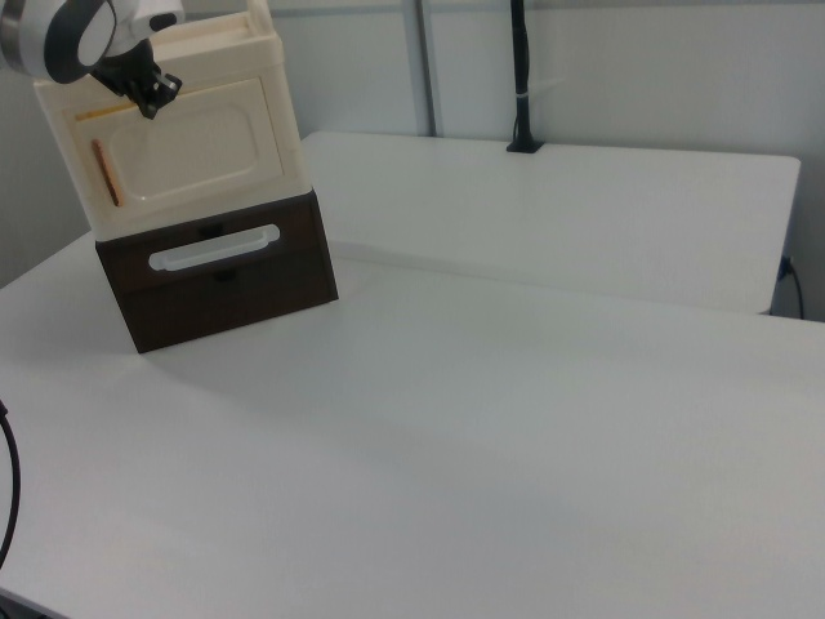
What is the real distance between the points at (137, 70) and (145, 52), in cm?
2.4
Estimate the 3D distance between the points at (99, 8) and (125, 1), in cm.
8.3
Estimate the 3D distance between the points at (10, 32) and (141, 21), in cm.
16.6
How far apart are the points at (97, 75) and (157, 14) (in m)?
0.17
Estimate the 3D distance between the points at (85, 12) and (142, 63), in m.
0.18
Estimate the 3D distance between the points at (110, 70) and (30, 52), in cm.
18.3
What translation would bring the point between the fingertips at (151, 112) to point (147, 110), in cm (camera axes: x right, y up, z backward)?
0.4, -0.3, 2.8
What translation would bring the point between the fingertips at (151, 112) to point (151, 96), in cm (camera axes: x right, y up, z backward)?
1.7, 1.0, 5.1
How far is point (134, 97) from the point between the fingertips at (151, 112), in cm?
5.5
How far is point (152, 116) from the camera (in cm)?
109.7
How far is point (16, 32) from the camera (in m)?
0.76
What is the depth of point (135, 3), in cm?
89.1
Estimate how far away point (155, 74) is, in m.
1.00
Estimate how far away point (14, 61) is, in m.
0.79
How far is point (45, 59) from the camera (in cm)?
77.6
